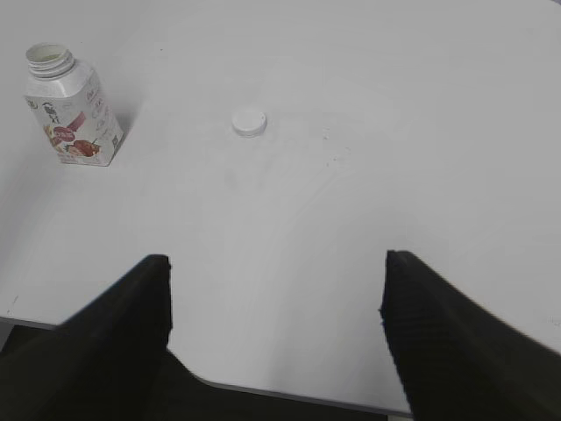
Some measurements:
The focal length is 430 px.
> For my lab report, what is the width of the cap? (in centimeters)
4.0
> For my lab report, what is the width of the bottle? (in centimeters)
6.8
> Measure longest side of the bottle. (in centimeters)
13.0
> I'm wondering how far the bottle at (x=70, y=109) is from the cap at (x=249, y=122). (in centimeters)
18.1
